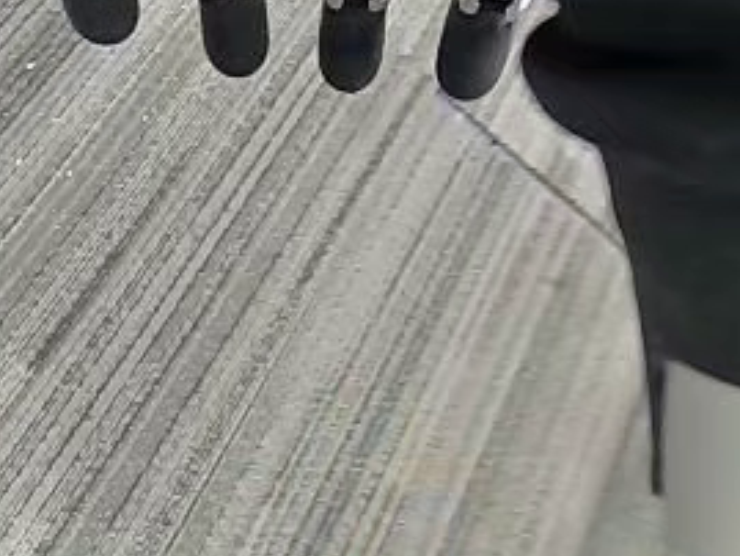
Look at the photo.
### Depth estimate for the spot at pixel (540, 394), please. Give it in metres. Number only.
0.756

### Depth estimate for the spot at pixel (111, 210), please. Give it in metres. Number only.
0.612

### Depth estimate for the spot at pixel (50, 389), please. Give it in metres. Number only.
0.568

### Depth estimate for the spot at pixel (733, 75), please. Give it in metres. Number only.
0.053

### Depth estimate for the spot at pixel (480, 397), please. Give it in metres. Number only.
0.724

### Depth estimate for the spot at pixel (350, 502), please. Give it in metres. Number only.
0.648

